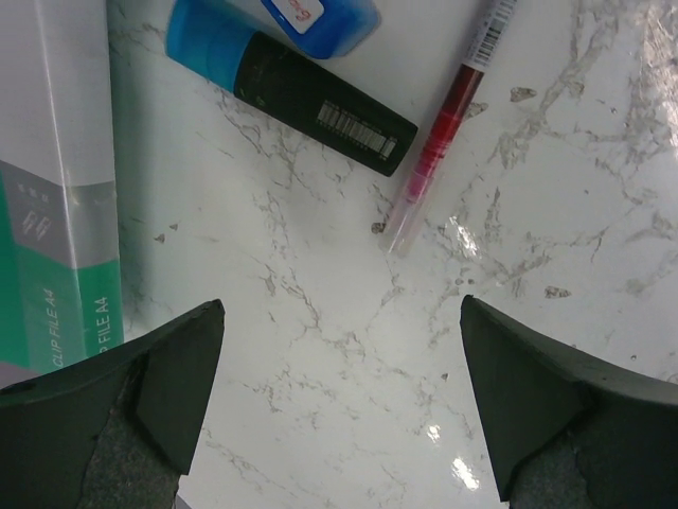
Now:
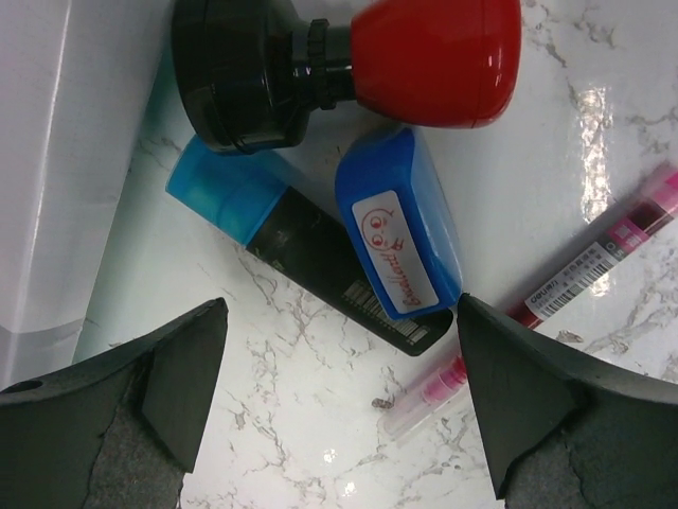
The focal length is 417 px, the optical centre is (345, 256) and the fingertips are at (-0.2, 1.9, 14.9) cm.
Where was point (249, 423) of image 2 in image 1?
[278, 286]
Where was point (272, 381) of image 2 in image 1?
[284, 233]
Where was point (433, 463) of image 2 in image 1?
[448, 284]
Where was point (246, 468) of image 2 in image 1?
[289, 338]
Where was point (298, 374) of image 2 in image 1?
[302, 218]
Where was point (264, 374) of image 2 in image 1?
[275, 228]
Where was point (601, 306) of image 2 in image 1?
[536, 43]
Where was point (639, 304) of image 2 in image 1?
[575, 32]
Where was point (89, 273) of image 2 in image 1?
[104, 124]
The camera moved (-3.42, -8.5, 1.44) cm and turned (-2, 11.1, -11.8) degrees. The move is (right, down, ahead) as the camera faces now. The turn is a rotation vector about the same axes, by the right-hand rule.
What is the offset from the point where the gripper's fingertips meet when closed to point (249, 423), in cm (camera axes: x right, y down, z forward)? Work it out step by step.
In image 1: (278, 286)
Lens distortion: small
With the camera's turn undone = (278, 286) rotated by (2, -11.1, 11.8) degrees = (189, 249)
Disparity in y = 249 - 423 = -174 px
Pixels from centre = 249 - 256 = -7 px
Depth = (focal length * move down - pixels from centre * move ahead) / disparity = (417 * (-8.5) - (-7) * 1.44) / (-174) = (-3544.5 - (-10.08)) / (-174) = -3534.42 / (-174) = 20.3 cm
Right of the camera = (x - centre x) * depth / focal length = (249 - 345) * 20.3 / 417 = -4.7 cm
Down from the camera = (y - centre y) * depth / focal length = (423 - 256) * 20.3 / 417 = 8.1 cm
Offset = (right, down, depth) - fingertips = (-4.7, 8.1, 20.3) - (-0.2, 1.9, 14.9) = (-4.5, 6.2, 5.4) cm
Would the fingertips close on that exact spot? no
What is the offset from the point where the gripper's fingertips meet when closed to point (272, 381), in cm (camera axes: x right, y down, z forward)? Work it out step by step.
In image 1: (284, 233)
Lens distortion: small
With the camera's turn undone = (284, 233) rotated by (2, -11.1, 11.8) degrees = (206, 196)
Disparity in y = 196 - 381 = -185 px
Pixels from centre = 196 - 256 = -60 px
Depth = (focal length * move down - pixels from centre * move ahead) / disparity = (417 * (-8.5) - (-60) * 1.44) / (-185) = (-3544.5 - (-86.4)) / (-185) = -3458.1 / (-185) = 18.7 cm
Right of the camera = (x - centre x) * depth / focal length = (272 - 345) * 18.7 / 417 = -3.3 cm
Down from the camera = (y - centre y) * depth / focal length = (381 - 256) * 18.7 / 417 = 5.6 cm
Offset = (right, down, depth) - fingertips = (-3.3, 5.6, 18.7) - (-0.2, 1.9, 14.9) = (-3.1, 3.7, 3.8) cm
Would the fingertips close on that exact spot? no
